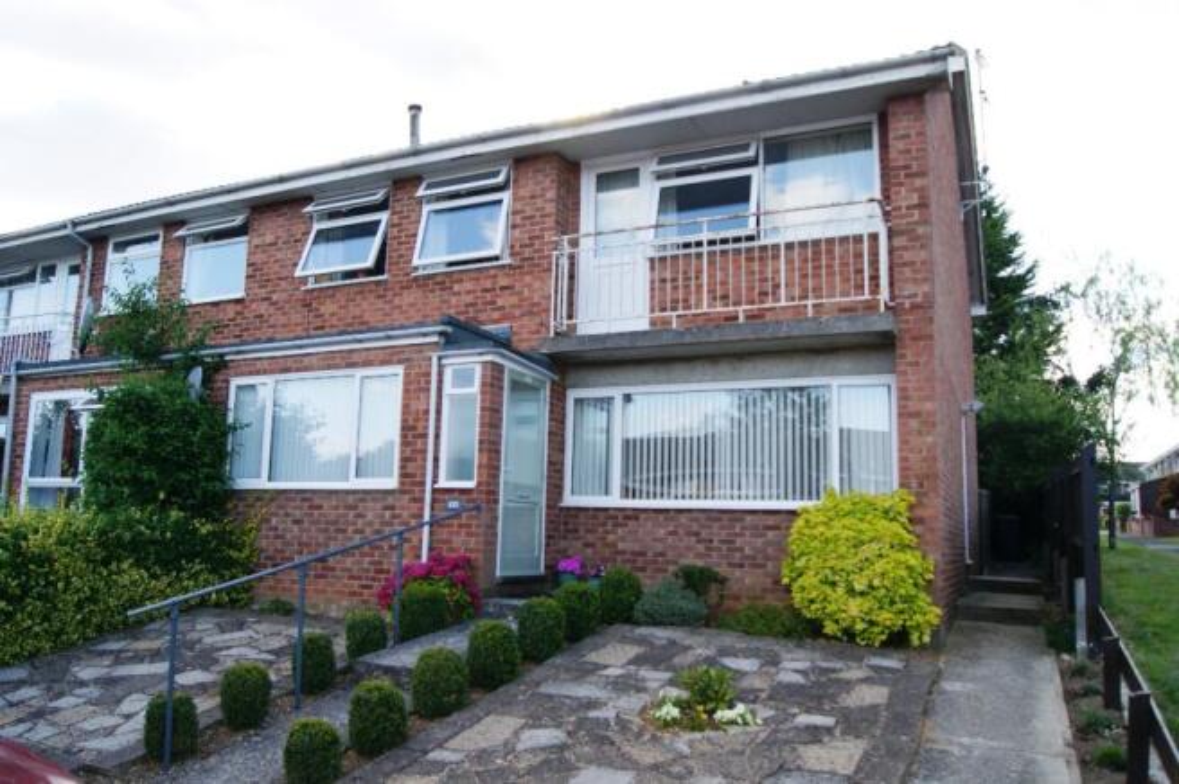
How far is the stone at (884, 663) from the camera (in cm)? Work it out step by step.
Edge pixels: (863, 659), (905, 666)
True size ≈ 33.4 cm
Apparent size = sqrt((905 - 863)^2 + (666 - 659)^2) = 43 px
Focal length ≈ 880 px
Depth = focal length * true size / apparent size = 880 * 33.4 / 43 = 683.5 cm
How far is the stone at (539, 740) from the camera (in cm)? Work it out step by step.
Edge pixels: (517, 741), (567, 736)
True size ≈ 31.3 cm
Apparent size = sqrt((567 - 517)^2 + (741 - 736)^2) = 50 px
Depth = focal length * true size / apparent size = 880 * 31.3 / 50 = 550.9 cm
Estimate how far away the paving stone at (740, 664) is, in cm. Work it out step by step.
Edge pixels: (720, 662), (761, 664)
True size ≈ 32.2 cm
Apparent size = sqrt((761 - 720)^2 + (664 - 662)^2) = 41 px
Depth = focal length * true size / apparent size = 880 * 32.2 / 41 = 691.1 cm
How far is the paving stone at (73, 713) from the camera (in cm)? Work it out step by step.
Edge pixels: (51, 721), (99, 709)
True size ≈ 31.4 cm
Apparent size = sqrt((99 - 51)^2 + (721 - 709)^2) = 49 px
Depth = focal length * true size / apparent size = 880 * 31.4 / 49 = 563.9 cm
